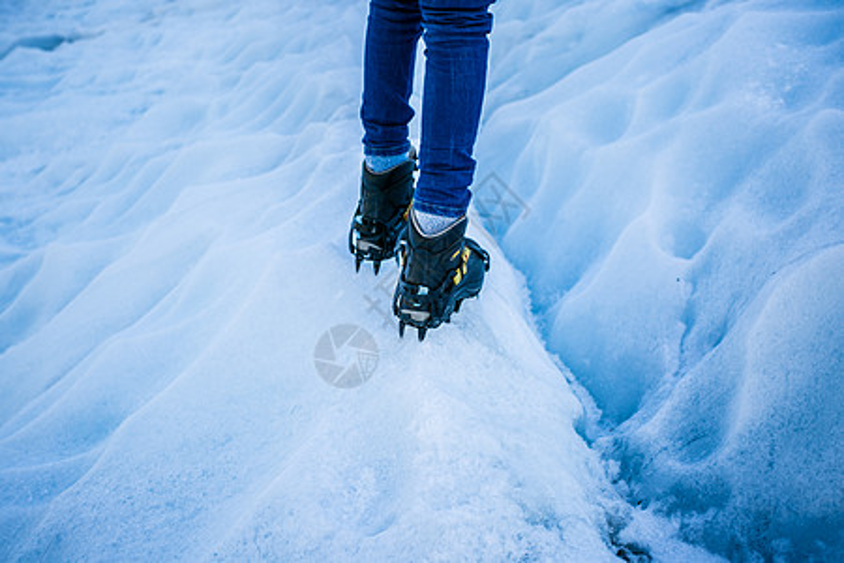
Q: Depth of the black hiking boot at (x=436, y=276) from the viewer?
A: Approximately 74.8 cm
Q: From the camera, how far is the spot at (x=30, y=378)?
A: Approximately 93.7 cm
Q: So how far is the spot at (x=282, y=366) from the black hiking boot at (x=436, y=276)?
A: Approximately 28.9 cm
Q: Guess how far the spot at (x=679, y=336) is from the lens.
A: Approximately 82.6 cm
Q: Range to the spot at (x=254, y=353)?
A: Approximately 81.8 cm
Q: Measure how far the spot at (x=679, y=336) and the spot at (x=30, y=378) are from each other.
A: Approximately 117.2 cm
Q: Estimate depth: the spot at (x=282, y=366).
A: Approximately 79.9 cm
